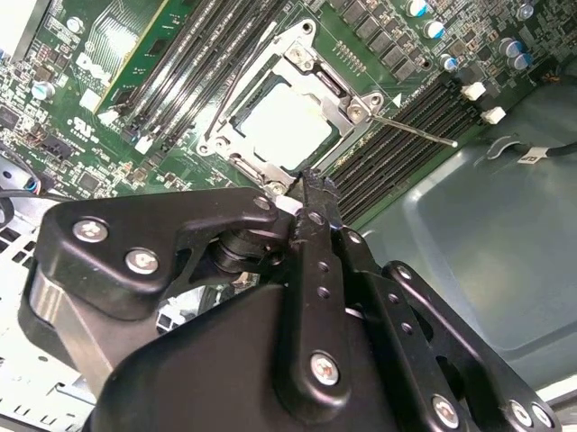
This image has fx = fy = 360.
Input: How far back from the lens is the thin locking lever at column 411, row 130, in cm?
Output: It's about 20.7 centimeters away.
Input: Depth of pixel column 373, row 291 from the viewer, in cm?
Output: Looks like 9.2 centimeters.
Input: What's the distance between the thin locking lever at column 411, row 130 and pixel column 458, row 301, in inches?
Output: Just about 3.9 inches.
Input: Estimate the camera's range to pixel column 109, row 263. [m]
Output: The camera is 0.066 meters from pixel column 109, row 263.
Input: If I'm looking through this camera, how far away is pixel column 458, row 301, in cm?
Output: Looks like 16.5 centimeters.
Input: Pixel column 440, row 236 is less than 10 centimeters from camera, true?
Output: no
